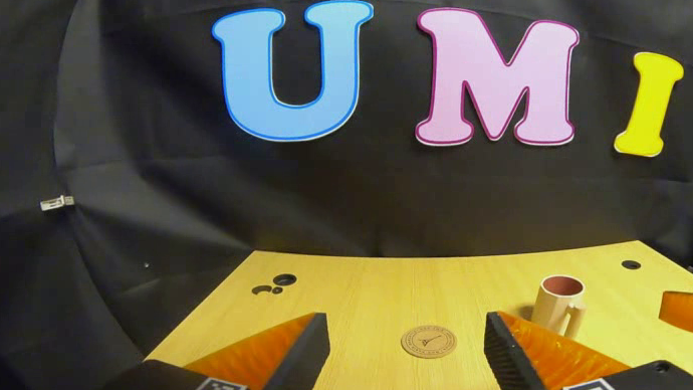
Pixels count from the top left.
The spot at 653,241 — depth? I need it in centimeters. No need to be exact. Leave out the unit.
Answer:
63
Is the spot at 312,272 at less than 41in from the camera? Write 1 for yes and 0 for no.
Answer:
1
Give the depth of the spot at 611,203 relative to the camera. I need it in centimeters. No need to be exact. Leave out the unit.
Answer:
61
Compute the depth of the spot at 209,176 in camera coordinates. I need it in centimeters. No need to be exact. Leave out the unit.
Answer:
70
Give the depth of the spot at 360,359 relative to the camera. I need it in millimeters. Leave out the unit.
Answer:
439
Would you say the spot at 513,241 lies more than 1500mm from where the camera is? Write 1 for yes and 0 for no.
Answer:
0
